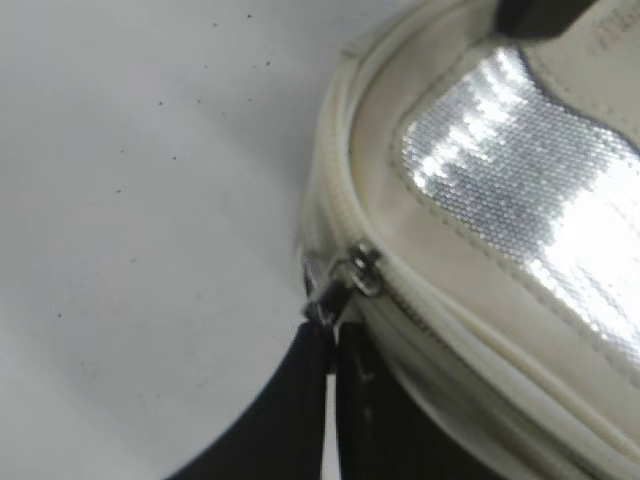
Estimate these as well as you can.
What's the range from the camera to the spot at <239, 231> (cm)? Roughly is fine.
The camera is 24 cm from the spot at <239, 231>.
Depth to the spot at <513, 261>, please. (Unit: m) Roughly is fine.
About 0.09 m.
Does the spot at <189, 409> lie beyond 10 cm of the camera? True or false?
true
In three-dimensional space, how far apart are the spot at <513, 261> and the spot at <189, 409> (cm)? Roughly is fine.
I get 17 cm.
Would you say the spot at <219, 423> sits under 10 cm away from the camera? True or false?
false
